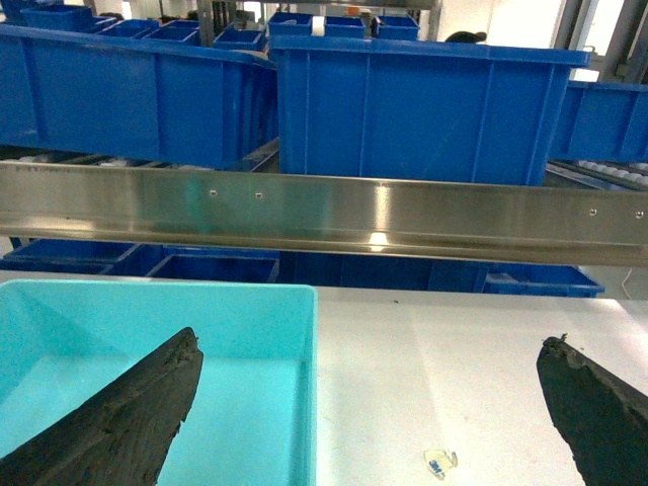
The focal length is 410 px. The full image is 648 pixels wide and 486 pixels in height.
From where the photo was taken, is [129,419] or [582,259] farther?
[582,259]

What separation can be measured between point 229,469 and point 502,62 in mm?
492

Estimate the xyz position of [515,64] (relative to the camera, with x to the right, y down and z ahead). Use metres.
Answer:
(0.201, -0.205, 0.446)

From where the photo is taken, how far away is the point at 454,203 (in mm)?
501

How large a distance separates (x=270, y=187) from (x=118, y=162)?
1.068 ft

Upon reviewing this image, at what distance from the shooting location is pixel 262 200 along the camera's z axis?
1.652 ft

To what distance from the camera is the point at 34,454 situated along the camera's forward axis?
6.1 cm

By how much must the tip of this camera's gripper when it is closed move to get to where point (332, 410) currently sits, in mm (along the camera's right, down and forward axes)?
(-9, 138, 306)

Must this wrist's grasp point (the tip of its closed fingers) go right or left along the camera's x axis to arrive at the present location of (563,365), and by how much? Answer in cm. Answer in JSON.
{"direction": "right", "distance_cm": 4.3}

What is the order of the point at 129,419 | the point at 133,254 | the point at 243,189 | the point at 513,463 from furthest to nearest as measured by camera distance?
1. the point at 133,254
2. the point at 243,189
3. the point at 513,463
4. the point at 129,419

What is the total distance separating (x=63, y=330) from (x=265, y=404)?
23.5 centimetres

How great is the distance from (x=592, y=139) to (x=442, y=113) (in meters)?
0.659

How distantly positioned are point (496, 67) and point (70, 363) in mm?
571

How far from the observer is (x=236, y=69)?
0.590 meters

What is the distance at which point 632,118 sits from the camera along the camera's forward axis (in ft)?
2.967

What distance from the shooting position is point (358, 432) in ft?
1.269

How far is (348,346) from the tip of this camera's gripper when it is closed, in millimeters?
402

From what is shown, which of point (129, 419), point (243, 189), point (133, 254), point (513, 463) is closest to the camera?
point (129, 419)

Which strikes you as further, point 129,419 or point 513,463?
point 513,463

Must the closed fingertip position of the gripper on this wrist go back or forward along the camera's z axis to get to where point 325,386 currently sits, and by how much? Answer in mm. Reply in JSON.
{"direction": "forward", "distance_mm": 334}

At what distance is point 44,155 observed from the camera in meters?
0.706

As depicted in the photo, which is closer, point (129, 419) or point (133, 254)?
point (129, 419)

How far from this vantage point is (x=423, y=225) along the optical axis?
51.4 cm

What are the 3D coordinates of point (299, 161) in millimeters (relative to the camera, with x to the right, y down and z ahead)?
(-41, -110, 500)

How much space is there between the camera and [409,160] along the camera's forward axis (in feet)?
1.631

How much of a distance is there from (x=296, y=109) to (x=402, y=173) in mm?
149

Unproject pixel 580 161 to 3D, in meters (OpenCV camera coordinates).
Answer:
(0.570, -0.205, 0.933)
